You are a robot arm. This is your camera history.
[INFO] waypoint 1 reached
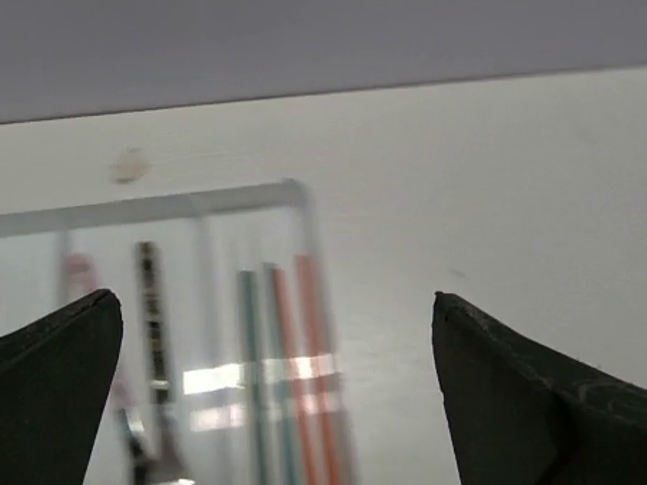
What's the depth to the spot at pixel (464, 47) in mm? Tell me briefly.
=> Close to 428 mm.
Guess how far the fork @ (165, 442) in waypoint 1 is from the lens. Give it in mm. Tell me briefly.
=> Close to 361 mm.
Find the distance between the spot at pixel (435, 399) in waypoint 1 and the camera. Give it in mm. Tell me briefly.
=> 392 mm or so.
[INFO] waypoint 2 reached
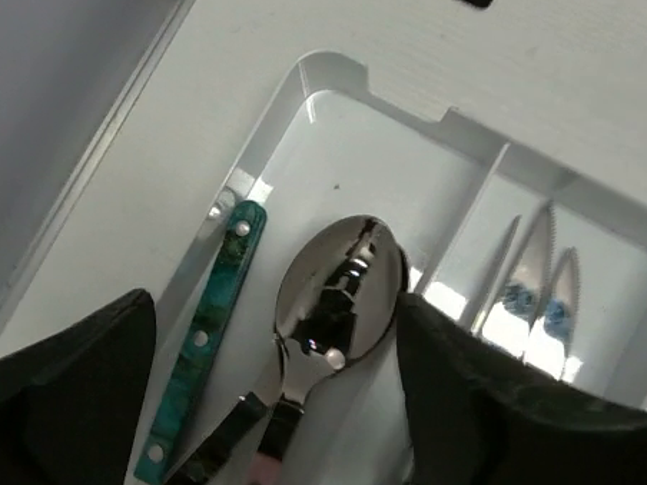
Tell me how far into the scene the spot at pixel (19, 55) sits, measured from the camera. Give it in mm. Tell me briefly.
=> Roughly 216 mm from the viewpoint.
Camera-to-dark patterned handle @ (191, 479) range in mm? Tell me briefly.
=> Approximately 203 mm.
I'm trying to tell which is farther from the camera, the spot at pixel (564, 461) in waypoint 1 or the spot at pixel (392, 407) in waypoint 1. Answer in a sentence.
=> My answer is the spot at pixel (392, 407) in waypoint 1.
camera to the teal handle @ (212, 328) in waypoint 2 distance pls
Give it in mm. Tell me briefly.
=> About 217 mm from the camera.
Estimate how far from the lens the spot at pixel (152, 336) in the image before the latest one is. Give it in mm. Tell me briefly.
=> 383 mm, roughly.
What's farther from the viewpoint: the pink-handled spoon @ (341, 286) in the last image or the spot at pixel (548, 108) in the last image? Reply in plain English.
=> The spot at pixel (548, 108) in the last image, by depth.
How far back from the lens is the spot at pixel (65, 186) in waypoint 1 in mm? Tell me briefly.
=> Roughly 417 mm.
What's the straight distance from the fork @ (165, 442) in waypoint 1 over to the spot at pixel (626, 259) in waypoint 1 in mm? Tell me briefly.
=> Somewhere around 366 mm.
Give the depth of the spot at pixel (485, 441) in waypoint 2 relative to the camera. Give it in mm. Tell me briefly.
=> About 77 mm from the camera.
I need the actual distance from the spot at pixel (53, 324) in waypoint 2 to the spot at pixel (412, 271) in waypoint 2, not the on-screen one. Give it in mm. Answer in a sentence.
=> My estimate is 151 mm.
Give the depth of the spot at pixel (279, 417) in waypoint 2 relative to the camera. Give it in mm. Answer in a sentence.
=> The camera is 205 mm from the spot at pixel (279, 417) in waypoint 2.
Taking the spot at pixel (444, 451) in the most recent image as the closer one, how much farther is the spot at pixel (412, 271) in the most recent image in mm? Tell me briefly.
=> About 125 mm further away.
